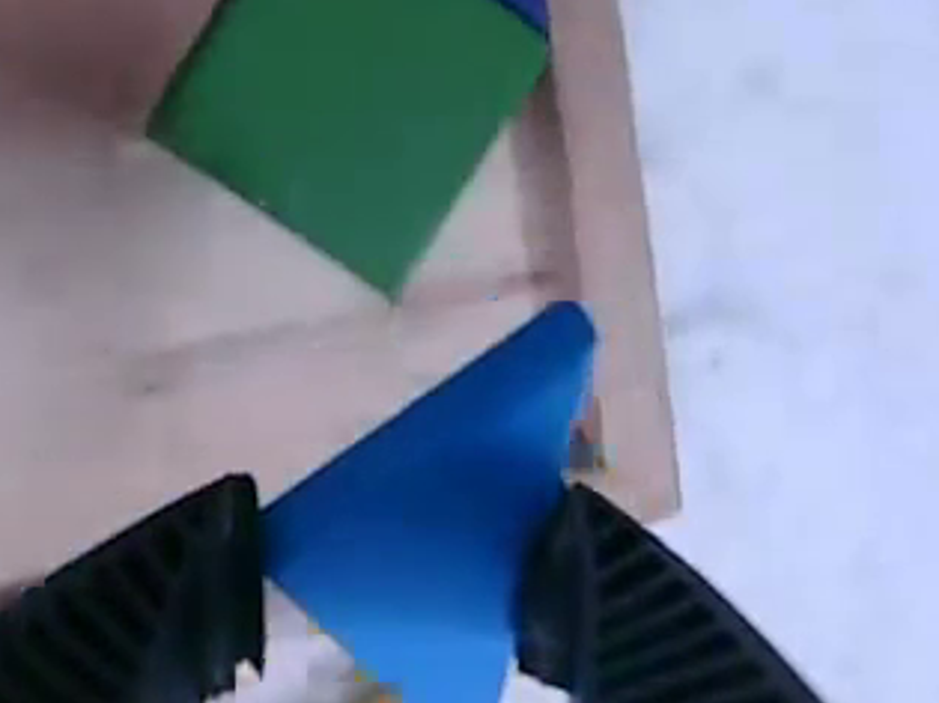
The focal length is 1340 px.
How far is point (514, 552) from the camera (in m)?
0.126
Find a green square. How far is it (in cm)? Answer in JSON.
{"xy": [356, 75], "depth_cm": 15.2}
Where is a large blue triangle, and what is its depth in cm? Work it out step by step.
Pixel: (403, 540)
Endpoints: (318, 474), (535, 538)
Apparent size = sqrt((535 - 318)^2 + (538 - 474)^2) = 226 px
Actual size: about 2.1 cm
Distance from the camera = focal length * actual size / apparent size = 1340 * 2.1 / 226 = 12.5 cm
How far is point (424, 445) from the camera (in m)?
0.121
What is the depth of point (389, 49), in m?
0.152
